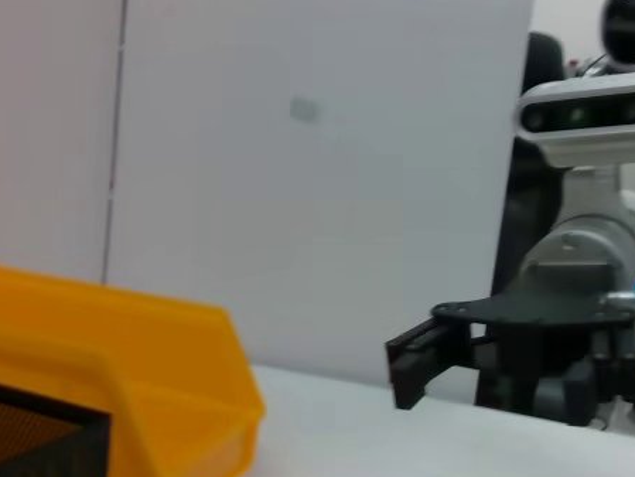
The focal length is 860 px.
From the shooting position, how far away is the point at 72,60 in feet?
2.634

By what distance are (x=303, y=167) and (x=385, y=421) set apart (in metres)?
0.265

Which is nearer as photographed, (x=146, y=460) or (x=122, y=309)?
(x=146, y=460)

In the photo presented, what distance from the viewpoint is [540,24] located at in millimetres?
2532

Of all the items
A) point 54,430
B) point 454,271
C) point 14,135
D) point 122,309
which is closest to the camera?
point 54,430

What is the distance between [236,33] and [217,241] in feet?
0.677

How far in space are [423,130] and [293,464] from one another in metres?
0.357

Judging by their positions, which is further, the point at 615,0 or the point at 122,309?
the point at 615,0

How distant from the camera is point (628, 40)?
2106 mm

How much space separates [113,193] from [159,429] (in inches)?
16.08

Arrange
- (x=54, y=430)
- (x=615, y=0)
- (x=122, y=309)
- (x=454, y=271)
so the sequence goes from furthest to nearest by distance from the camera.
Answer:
1. (x=615, y=0)
2. (x=454, y=271)
3. (x=122, y=309)
4. (x=54, y=430)

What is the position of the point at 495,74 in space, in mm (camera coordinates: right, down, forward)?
(163, -151, 805)

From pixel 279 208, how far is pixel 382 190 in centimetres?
10.5

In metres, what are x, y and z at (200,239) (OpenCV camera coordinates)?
(-0.120, 0.001, 0.882)

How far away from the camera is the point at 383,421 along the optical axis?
0.735 meters

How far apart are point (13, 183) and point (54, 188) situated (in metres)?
0.063

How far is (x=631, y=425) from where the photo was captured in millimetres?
2430

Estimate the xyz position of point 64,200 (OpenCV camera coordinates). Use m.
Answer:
(-0.241, -0.036, 0.821)

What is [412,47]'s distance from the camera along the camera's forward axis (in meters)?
0.818

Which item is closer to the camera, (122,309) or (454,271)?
(122,309)

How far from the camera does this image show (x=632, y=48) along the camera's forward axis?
211.7 centimetres

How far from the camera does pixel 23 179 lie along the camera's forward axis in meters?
0.754

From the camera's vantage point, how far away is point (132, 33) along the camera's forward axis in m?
0.875
